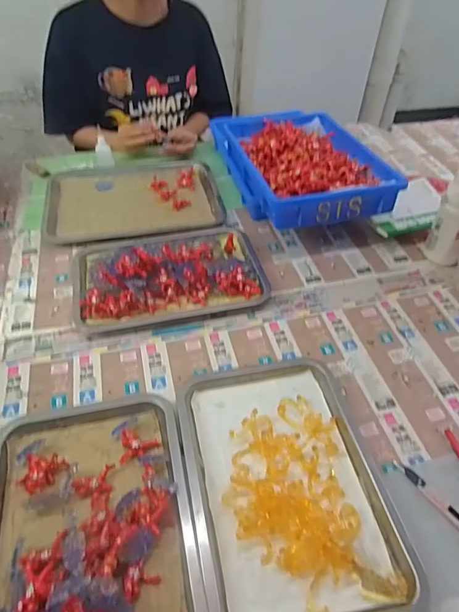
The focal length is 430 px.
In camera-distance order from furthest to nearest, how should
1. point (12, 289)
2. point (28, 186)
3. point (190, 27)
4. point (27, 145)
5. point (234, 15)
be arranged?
1. point (27, 145)
2. point (234, 15)
3. point (190, 27)
4. point (28, 186)
5. point (12, 289)

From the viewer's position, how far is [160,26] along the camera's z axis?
40.86 inches

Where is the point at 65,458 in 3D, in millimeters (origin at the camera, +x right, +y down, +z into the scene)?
(-194, 180, 512)

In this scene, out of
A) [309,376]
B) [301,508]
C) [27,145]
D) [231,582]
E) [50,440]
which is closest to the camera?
[231,582]

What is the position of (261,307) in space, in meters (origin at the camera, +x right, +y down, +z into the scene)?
(0.053, 0.003, 0.708)

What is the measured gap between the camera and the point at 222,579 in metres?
0.430

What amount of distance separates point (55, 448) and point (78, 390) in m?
0.094

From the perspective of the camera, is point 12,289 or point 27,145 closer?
point 12,289

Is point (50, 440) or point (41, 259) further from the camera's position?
point (41, 259)

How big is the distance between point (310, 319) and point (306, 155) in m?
0.344

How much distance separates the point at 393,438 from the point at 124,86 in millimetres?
995

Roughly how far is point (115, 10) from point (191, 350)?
2.707 ft

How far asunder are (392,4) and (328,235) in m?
1.720

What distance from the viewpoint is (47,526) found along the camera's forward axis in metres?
0.484

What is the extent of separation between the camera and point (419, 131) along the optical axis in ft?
4.053

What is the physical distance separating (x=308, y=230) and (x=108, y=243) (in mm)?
387

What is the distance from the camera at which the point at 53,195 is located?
3.053 feet

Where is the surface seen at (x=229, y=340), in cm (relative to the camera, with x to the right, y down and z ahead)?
(0.0, 5.2, 66.3)

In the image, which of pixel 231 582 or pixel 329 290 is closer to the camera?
pixel 231 582

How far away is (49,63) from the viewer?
1.022 meters

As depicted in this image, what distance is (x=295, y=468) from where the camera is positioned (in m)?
0.509

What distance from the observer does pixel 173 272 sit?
71.6 centimetres

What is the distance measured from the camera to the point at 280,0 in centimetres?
188.1
